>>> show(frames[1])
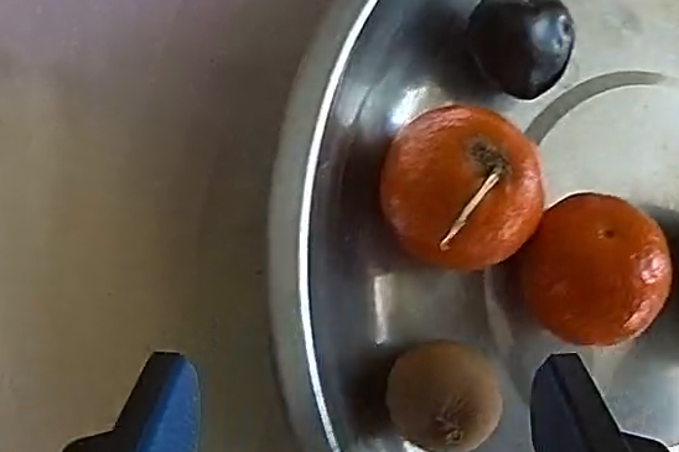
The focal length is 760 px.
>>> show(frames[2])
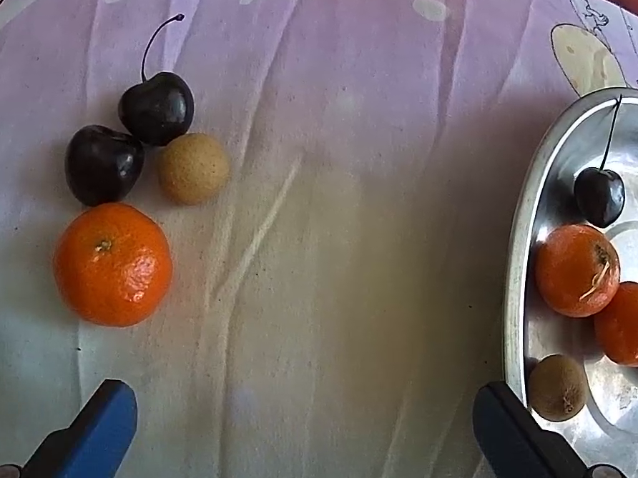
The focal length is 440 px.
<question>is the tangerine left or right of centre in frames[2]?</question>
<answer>left</answer>
